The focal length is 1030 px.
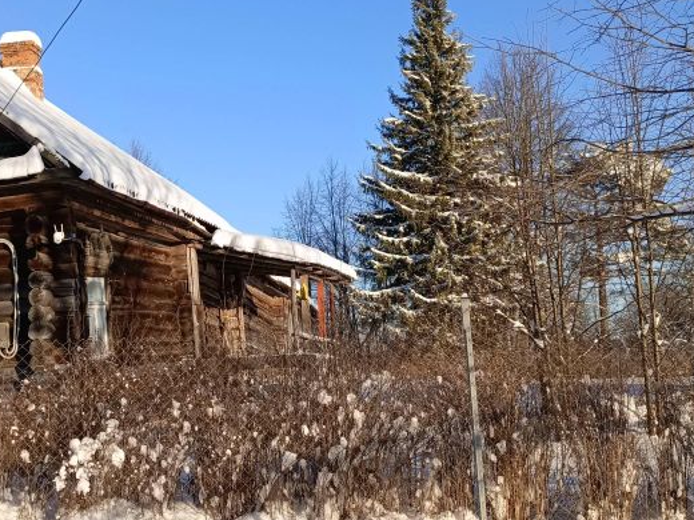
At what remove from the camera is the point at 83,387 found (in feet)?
28.4

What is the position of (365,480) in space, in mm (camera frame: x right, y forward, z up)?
(114, 7593, -1580)

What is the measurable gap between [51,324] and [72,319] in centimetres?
28

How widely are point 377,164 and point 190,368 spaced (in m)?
21.0

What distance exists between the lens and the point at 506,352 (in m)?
8.66

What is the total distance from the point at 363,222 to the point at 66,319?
1653 cm

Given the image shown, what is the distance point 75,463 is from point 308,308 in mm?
17911

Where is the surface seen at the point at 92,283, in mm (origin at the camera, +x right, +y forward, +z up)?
(-3616, 14460, -337)

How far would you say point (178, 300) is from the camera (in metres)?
17.7

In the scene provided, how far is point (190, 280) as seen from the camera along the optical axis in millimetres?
17505

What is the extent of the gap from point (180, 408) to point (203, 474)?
0.58 metres

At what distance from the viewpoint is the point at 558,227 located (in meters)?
6.52

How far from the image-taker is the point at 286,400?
313 inches

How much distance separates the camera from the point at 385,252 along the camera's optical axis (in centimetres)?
2862

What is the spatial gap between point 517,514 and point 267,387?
2.11m

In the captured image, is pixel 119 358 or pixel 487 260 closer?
pixel 119 358

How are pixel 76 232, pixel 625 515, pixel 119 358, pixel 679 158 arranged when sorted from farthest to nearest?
pixel 76 232 → pixel 119 358 → pixel 625 515 → pixel 679 158

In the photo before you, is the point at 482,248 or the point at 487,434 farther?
the point at 482,248

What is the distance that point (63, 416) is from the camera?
8381 mm

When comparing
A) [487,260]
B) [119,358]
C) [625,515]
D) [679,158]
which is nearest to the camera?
[679,158]

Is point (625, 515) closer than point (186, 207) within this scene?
Yes

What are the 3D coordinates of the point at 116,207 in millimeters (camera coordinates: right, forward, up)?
(-3408, 15032, 775)

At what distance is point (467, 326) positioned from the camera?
636cm
